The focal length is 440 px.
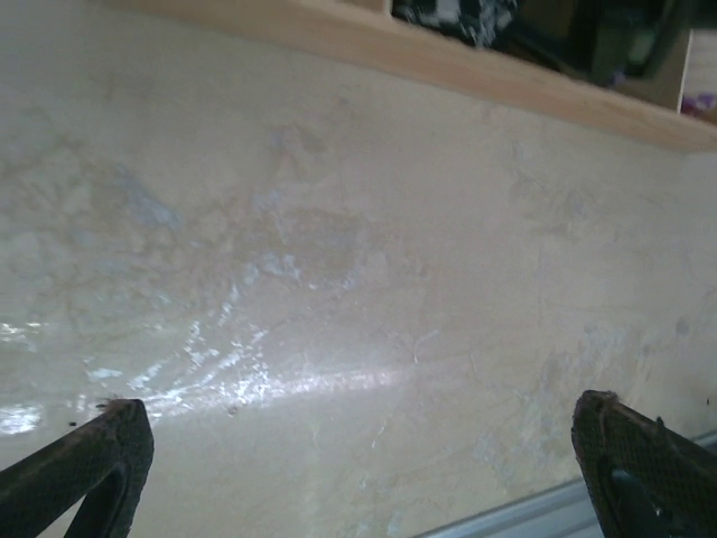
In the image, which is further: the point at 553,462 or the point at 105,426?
the point at 553,462

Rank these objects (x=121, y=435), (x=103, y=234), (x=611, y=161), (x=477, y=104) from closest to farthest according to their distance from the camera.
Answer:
(x=121, y=435), (x=103, y=234), (x=477, y=104), (x=611, y=161)

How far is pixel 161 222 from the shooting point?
19.8 cm

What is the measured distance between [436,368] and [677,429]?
0.327 metres

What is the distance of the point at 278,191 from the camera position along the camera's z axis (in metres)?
0.220

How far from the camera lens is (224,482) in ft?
0.753

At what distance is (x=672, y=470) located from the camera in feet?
0.221

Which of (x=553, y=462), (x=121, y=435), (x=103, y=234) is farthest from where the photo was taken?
(x=553, y=462)

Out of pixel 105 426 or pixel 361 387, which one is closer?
pixel 105 426

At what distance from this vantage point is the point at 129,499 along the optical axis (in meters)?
0.087

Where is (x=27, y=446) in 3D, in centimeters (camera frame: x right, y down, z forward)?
(-14.1, 7.8, 18.7)

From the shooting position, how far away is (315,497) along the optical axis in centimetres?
25.6

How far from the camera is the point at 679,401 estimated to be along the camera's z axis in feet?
1.407

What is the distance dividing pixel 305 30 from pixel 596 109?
18.8cm

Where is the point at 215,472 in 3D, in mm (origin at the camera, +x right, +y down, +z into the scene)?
(-72, 108, 226)

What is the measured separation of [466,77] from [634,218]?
219 millimetres

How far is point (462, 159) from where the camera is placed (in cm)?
26.8

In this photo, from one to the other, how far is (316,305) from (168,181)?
0.317 feet

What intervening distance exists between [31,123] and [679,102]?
35.4cm

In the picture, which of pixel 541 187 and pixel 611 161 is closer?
pixel 541 187

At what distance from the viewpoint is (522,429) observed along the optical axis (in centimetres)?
32.9

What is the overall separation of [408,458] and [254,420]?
0.363 feet

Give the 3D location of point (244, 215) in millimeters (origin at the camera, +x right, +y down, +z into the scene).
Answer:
(-54, -25, 215)
